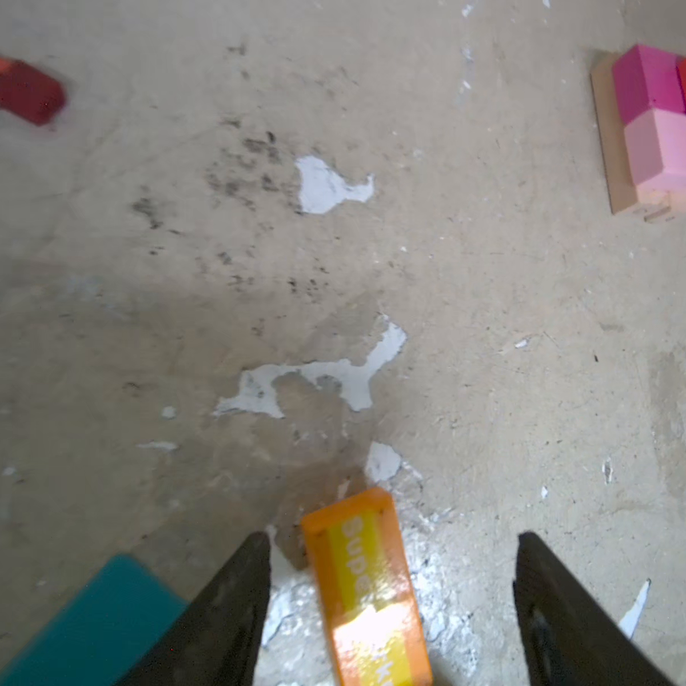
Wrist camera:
**If you listed the objects in the order a Hebrew reader scans a line, which comes last, the red plug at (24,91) or the orange block at (352,532)?**
the red plug

**If the gripper swept sideways toward the magenta block at (645,70), which of its sides, right or left, would the gripper reach first, as seen from the camera?**
left

**A helper must lay a rope straight from the camera to one object. Which requires the shortest rope, the red plug or the magenta block at (645,70)?**
the red plug

**Suppose each object is pasted where the other one was. Is the red plug now to the left or right of the orange block at (352,532)?**
right

**If a spotlight crossed the photo starting at the right edge, would it light the magenta block at (645,70) after or before lighting the centre?**
before

